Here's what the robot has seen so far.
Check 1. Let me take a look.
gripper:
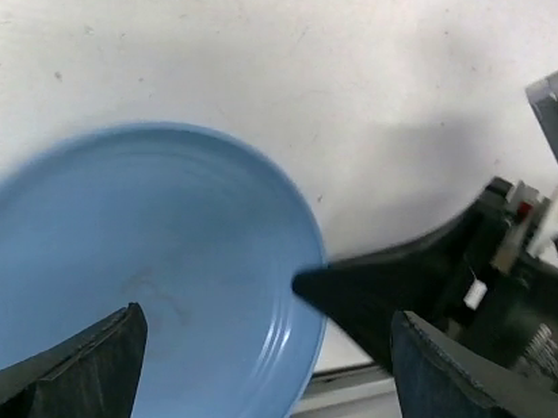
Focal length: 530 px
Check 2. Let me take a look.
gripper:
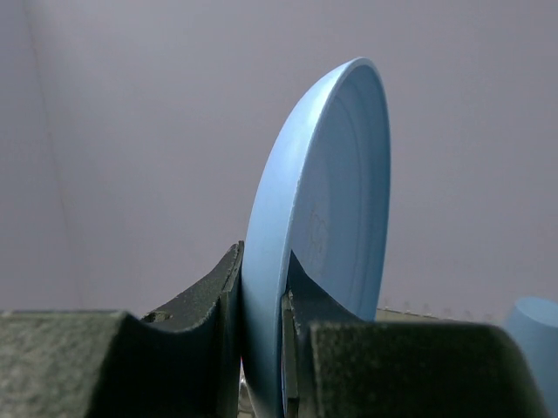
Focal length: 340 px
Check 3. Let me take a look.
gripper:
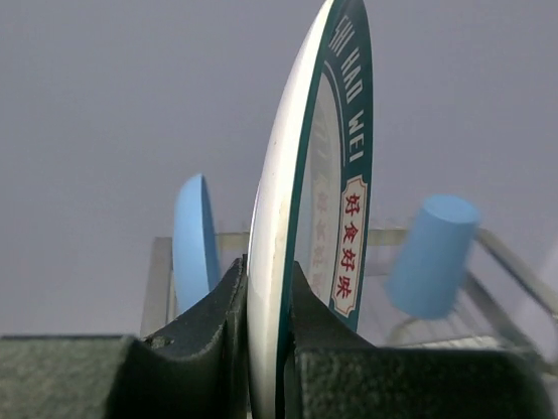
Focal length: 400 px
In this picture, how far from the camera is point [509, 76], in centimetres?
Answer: 55.6 centimeters
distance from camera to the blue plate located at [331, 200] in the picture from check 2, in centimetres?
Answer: 21.6 centimeters
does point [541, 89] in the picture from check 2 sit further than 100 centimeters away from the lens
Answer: No
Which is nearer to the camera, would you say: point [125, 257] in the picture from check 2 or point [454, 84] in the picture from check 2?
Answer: Point [454, 84] in the picture from check 2
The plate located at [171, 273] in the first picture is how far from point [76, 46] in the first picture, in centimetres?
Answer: 11.5 centimeters
